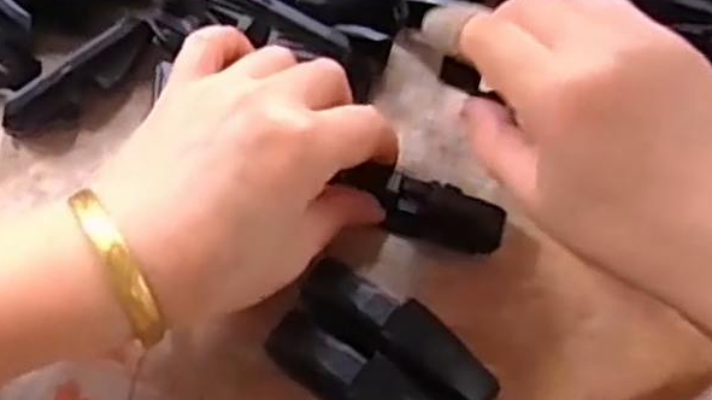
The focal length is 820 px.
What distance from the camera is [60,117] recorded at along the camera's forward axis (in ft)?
1.057

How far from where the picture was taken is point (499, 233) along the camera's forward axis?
1.055 ft

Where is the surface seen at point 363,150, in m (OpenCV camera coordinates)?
(0.002, -0.017, 0.282)

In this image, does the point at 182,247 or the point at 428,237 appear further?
the point at 428,237

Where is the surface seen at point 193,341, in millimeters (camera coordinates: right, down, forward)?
(-61, 52, 304)

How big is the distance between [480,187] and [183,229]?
13.8 centimetres

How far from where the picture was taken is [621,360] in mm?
317

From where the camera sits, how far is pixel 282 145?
255 mm

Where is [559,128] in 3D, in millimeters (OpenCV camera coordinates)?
(64, -24, 276)

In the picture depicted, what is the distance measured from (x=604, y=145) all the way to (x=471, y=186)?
7.5 cm

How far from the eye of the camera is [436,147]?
344 mm

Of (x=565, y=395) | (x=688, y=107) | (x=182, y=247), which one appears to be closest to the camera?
(x=182, y=247)

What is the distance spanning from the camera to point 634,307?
32.6cm

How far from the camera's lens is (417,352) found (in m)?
0.291

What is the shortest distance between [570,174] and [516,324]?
64 millimetres

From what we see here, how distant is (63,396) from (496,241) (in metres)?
0.169

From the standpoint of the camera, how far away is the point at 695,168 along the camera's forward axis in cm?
26.9

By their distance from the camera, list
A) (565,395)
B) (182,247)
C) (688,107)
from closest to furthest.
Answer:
(182,247) < (688,107) < (565,395)

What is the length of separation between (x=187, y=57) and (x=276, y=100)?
48mm

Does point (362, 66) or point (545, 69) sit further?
point (362, 66)

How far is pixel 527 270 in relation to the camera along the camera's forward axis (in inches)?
12.71

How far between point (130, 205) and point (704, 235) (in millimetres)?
173
